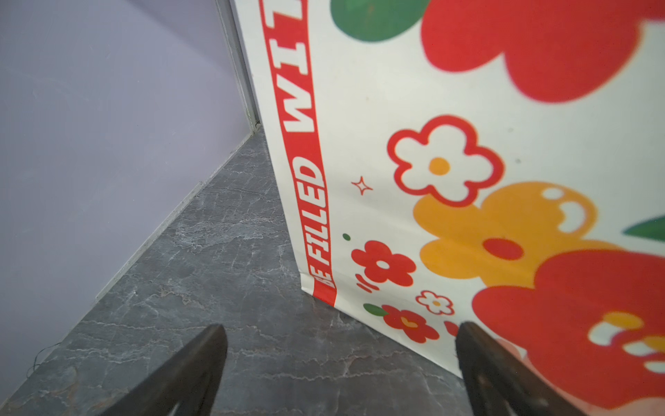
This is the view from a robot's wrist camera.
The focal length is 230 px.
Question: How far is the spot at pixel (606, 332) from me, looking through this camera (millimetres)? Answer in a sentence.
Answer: The distance from the camera to the spot at pixel (606, 332) comes out to 82 mm.

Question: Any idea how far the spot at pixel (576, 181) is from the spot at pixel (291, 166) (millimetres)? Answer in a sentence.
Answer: In the real scene, the spot at pixel (576, 181) and the spot at pixel (291, 166) are separated by 99 mm, point to point.

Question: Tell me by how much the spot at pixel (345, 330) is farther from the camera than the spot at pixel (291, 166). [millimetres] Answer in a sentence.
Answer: In this image, the spot at pixel (345, 330) is behind the spot at pixel (291, 166) by roughly 69 mm.

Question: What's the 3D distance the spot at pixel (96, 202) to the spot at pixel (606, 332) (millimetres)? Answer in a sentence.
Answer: Measured point to point, the spot at pixel (96, 202) and the spot at pixel (606, 332) are 371 mm apart.

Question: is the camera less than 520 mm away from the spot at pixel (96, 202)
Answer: yep

